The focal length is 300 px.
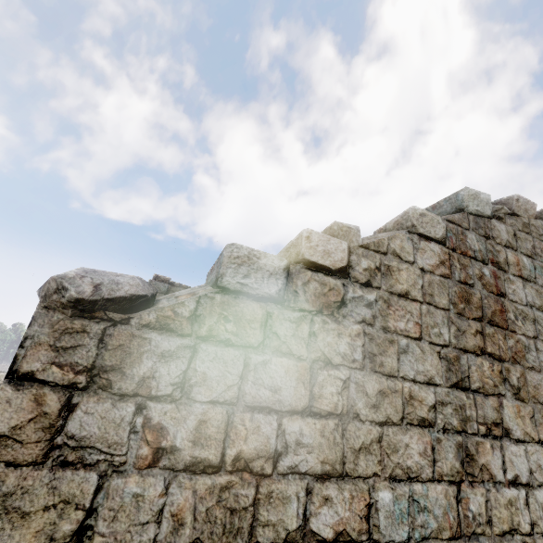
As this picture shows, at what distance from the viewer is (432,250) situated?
13.4 ft

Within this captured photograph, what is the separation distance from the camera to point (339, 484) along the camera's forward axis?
2610 millimetres

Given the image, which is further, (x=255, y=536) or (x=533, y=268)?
(x=533, y=268)

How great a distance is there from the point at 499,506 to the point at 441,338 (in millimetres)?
1862

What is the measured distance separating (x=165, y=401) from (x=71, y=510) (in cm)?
79

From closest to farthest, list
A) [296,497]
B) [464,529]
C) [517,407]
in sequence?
[296,497]
[464,529]
[517,407]

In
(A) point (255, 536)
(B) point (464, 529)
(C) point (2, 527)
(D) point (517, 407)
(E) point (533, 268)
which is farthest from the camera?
(E) point (533, 268)

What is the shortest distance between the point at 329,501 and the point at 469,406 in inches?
83.9

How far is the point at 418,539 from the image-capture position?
2.75 meters

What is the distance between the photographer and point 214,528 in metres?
2.15

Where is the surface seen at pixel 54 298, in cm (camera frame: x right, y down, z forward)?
(-157, 20, 216)

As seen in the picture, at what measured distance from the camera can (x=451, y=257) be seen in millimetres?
4203

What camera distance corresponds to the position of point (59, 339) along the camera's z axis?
213 cm

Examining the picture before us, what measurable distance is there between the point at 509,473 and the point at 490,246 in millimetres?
3089

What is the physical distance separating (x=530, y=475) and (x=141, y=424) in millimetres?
4525

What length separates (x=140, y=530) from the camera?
1.99 metres

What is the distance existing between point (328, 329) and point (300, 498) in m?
1.46

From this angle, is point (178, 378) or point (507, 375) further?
point (507, 375)

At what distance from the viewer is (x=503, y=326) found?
4192 mm

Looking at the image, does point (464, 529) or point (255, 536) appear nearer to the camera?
point (255, 536)

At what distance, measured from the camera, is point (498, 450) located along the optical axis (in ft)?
11.4

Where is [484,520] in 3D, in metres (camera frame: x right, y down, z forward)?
(2.26, 2.64, 3.10)

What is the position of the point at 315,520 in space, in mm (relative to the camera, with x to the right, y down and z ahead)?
(365, 2065, 2440)
